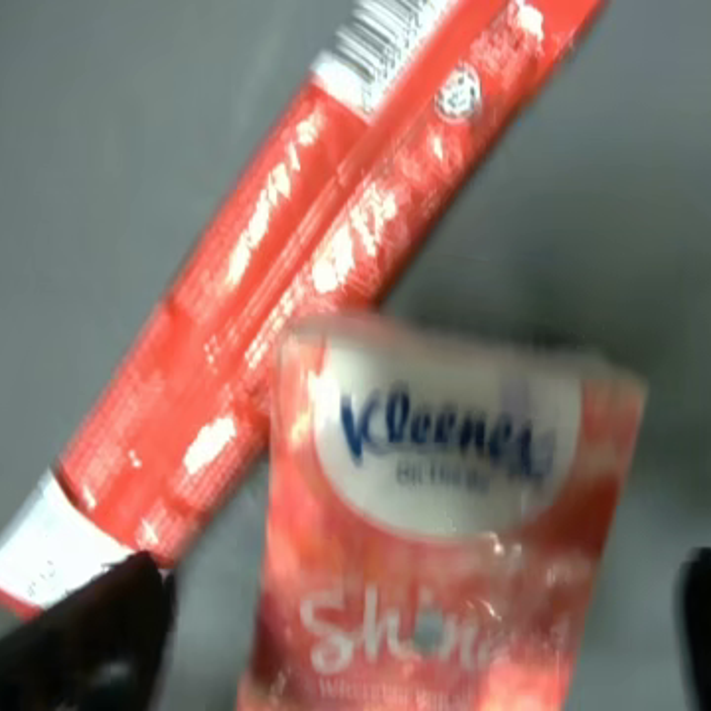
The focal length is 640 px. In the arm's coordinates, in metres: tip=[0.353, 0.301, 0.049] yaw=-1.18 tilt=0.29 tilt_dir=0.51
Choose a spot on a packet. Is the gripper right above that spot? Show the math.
Packet: pixel (437, 66)
Spot straight below the gripper: (427, 504)
Gap right in the image ≈ 0.001 m
Gap up in the image ≈ 0.079 m
Image right, in the arm's axes = (cos(yaw), sin(yaw)) = (cos(-1.18), sin(-1.18)) = (0.381, -0.925)
Image up, in the arm's axes = (-sin(yaw), cos(yaw)) = (0.925, 0.381)
Move = gap right × image right + gap up × image up = 0.001 × (0.381, -0.925) + 0.079 × (0.925, 0.381) = (0.073, 0.029) m
Target = tip + move = (0.353, 0.301) + (0.073, 0.029) = (0.426, 0.330) m
Distance to move = √(0.073² + 0.029²) = 0.079 m
Lined up (within 0.02 m)? 0.079 ≥ 0.02, so no
